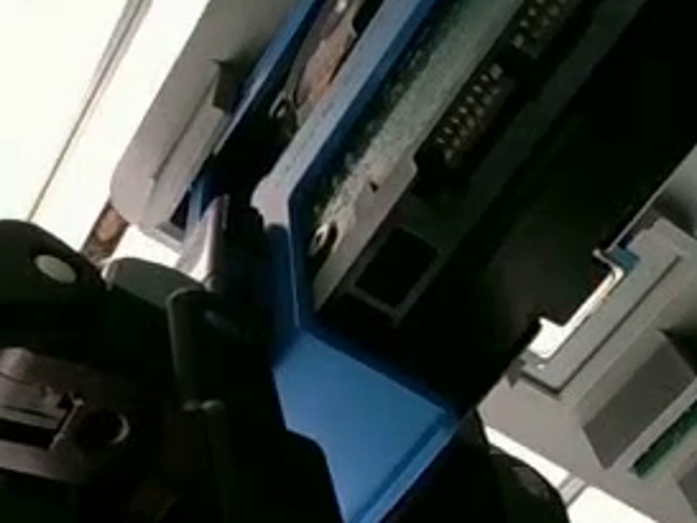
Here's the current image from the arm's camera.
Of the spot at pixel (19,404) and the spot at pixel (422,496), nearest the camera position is the spot at pixel (19,404).
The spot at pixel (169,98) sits 253 mm from the camera.
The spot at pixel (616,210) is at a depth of 115 mm.
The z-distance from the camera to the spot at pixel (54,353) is 104 mm.
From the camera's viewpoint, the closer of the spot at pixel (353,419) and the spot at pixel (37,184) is the spot at pixel (353,419).
